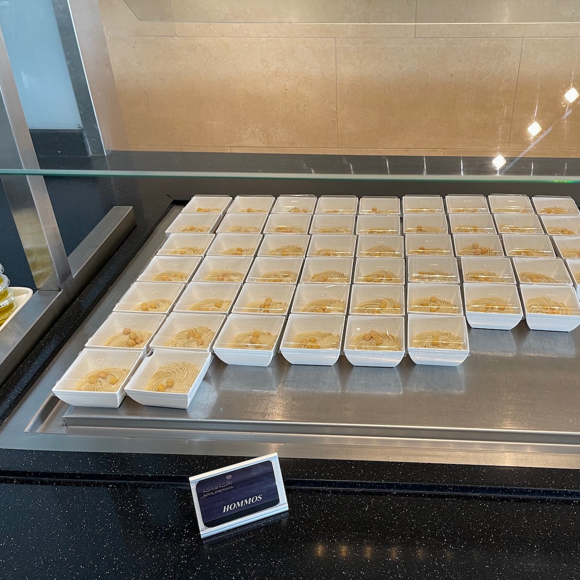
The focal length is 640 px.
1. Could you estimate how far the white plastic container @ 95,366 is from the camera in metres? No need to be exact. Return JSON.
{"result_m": 0.83}
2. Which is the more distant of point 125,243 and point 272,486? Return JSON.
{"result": "point 125,243"}
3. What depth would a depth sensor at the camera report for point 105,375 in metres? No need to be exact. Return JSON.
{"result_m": 0.81}
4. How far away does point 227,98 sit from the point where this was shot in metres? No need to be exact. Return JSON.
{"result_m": 0.89}
